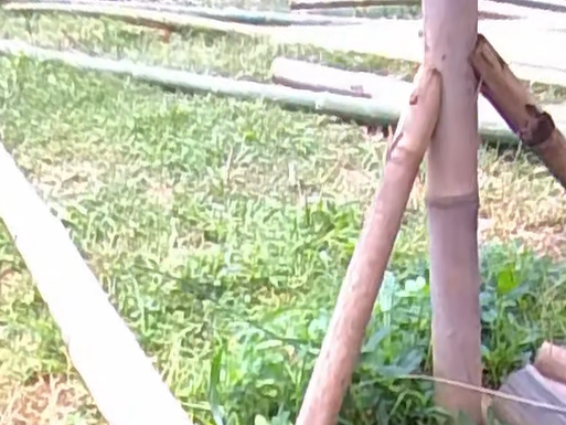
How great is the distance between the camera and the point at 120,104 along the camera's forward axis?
2.231 meters

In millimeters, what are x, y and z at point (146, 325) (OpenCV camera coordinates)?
(-192, 160, 1106)

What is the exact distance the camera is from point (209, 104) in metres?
2.137

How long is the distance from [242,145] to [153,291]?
0.686 m

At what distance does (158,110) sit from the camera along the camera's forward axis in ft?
6.905

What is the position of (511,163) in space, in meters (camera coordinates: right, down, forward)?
(0.486, -0.104, 1.595)

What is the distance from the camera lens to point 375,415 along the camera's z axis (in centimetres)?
87.1

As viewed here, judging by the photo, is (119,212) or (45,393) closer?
(45,393)

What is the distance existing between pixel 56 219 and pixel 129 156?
38.6 cm

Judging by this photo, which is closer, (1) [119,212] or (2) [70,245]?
(2) [70,245]

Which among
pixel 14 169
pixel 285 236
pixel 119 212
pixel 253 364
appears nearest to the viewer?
pixel 253 364

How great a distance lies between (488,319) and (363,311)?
322 millimetres

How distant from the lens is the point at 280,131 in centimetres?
183.8

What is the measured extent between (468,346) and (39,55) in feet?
7.084

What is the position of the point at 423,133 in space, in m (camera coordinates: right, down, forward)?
(0.141, -0.080, 0.762)

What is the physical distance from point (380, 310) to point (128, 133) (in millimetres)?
1176

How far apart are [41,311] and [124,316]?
12.5cm

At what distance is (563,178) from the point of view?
0.865 m

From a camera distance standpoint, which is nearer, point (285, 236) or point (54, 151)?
point (285, 236)

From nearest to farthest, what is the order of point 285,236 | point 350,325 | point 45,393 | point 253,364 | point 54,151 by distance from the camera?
point 350,325
point 253,364
point 45,393
point 285,236
point 54,151

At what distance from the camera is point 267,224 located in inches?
55.80

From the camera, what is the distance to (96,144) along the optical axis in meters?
1.908

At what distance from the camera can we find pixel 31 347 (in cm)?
110.8
